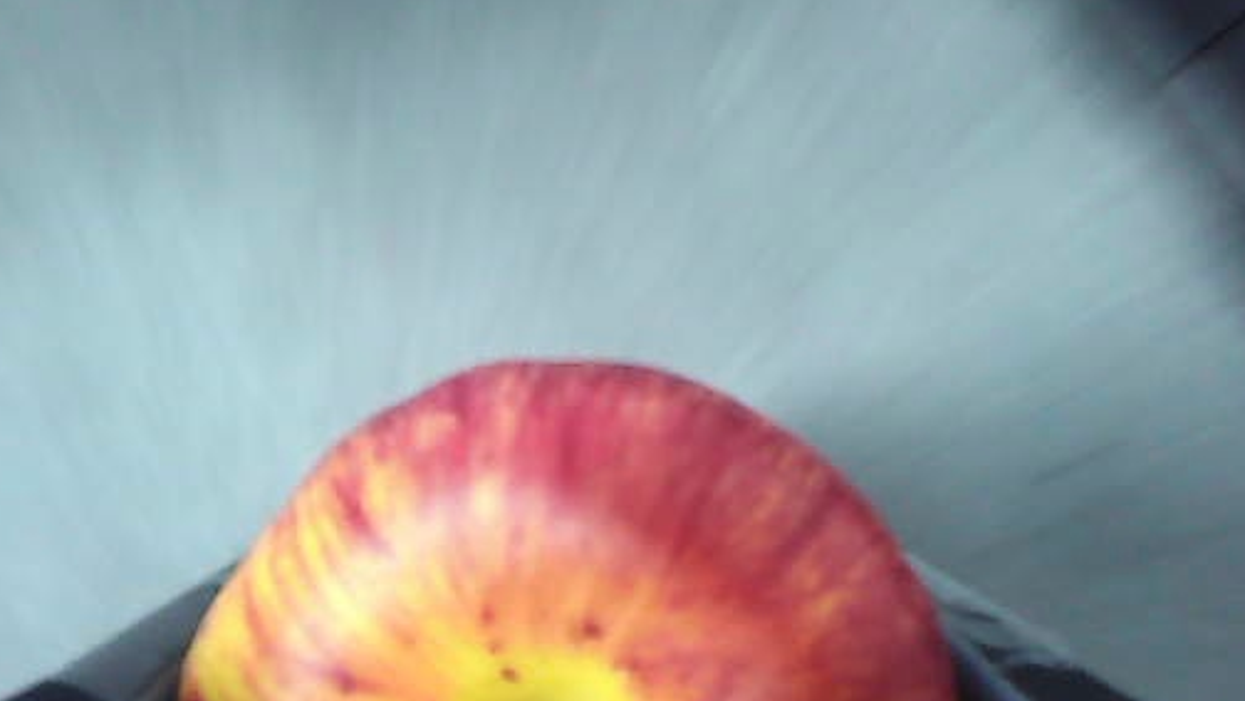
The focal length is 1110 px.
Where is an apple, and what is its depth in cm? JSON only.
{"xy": [568, 620], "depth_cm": 8.3}
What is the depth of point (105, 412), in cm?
21.8
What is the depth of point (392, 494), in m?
0.09
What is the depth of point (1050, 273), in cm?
21.9
